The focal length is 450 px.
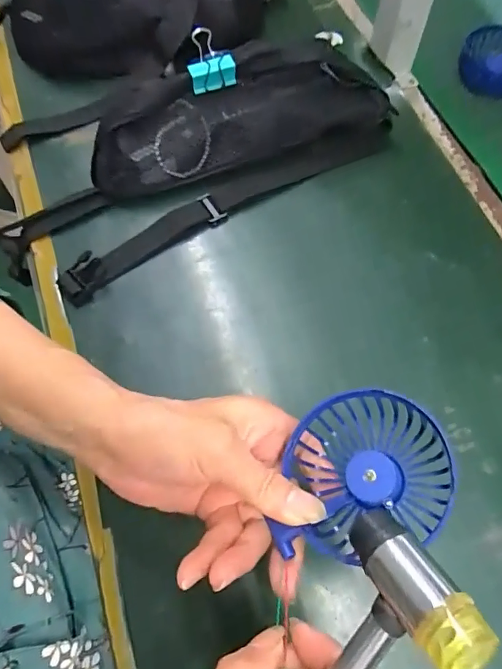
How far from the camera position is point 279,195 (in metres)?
0.441

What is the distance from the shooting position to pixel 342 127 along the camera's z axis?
444 mm

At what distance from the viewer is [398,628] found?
16.4cm

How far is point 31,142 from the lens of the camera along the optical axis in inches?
18.66

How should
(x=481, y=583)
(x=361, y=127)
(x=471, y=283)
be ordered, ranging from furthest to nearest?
1. (x=361, y=127)
2. (x=471, y=283)
3. (x=481, y=583)

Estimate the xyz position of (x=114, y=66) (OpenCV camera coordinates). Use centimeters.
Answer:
(-14.5, -29.1, 50.8)

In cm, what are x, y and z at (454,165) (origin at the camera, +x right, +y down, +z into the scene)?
(21.0, -17.3, 45.4)

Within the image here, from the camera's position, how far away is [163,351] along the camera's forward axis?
380 mm

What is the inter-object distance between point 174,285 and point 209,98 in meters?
0.182

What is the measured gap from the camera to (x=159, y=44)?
1.628 ft

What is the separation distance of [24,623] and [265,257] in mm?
312

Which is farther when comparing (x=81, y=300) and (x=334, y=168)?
(x=334, y=168)

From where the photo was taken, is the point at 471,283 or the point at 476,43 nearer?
the point at 471,283

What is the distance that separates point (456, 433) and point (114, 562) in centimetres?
26.9

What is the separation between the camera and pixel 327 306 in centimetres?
39.3

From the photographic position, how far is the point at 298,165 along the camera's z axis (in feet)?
1.469

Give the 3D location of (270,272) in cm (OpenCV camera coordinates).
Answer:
(1.9, -5.5, 40.5)

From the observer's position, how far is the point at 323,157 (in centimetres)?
45.2

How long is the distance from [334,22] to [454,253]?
0.335m

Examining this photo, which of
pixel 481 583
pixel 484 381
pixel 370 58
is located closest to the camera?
pixel 481 583

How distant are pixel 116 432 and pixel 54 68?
1.560ft

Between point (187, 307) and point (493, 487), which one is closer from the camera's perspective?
point (493, 487)

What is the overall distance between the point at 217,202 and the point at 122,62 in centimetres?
20.8
